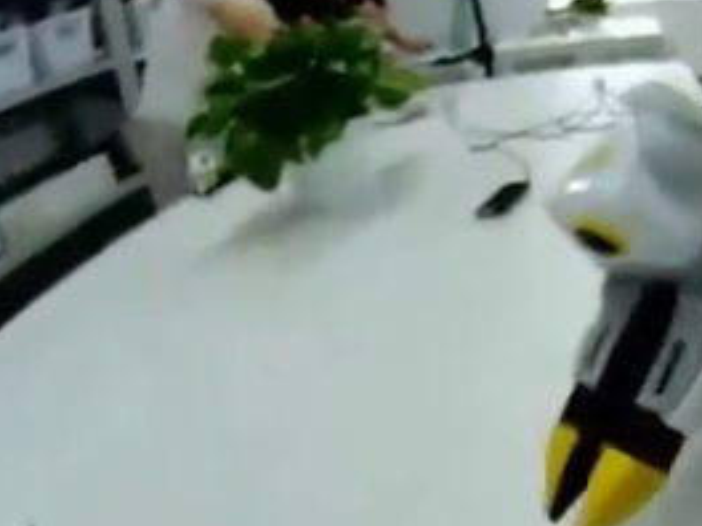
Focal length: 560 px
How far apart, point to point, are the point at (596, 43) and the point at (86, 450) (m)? ~3.319 meters
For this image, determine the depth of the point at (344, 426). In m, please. Estimated at 0.394 meters.
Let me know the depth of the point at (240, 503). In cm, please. Around 35.1 centimeters.
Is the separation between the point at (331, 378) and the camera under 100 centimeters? yep
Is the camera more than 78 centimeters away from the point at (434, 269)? nope
